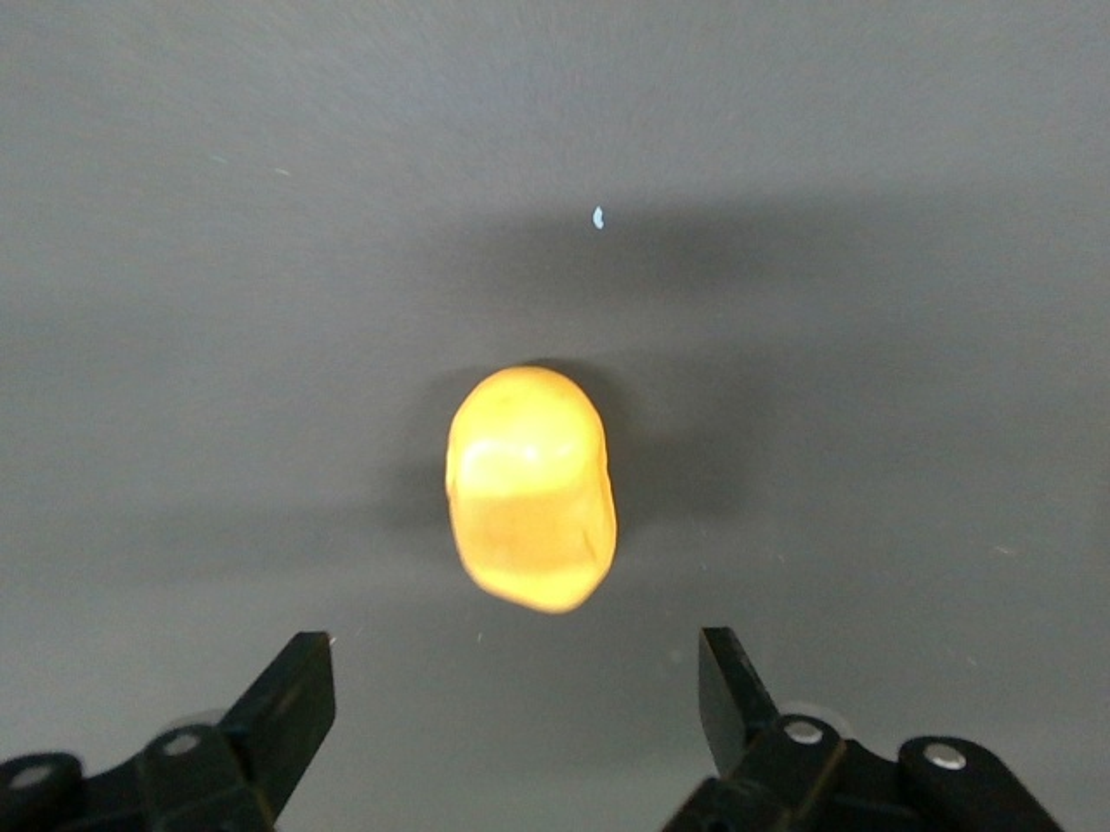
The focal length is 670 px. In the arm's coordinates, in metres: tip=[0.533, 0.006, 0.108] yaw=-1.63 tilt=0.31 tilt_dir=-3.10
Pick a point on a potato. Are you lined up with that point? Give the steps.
Potato: at (529, 487)
Going straight down, the gripper lands at: (521, 558)
Error right in the image: about 0.004 m
Error up in the image: about 0.024 m
Image right, in the arm's axes = (cos(yaw), sin(yaw)) = (cos(-1.63), sin(-1.63)) = (-0.059, -0.998)
Image up, in the arm's axes = (-sin(yaw), cos(yaw)) = (0.998, -0.059)
Move = error right * image right + error up * image up = 0.004 * (-0.059, -0.998) + 0.024 * (0.998, -0.059) = (0.024, -0.005) m
New position = tip + move = (0.533, 0.006) + (0.024, -0.005) = (0.557, 0.001) m
Distance to move = sqrt(0.024^2 + (-0.005)^2) = 0.025 m
Lined up (within 0.02 m)? 0.025 >= 0.02, so no
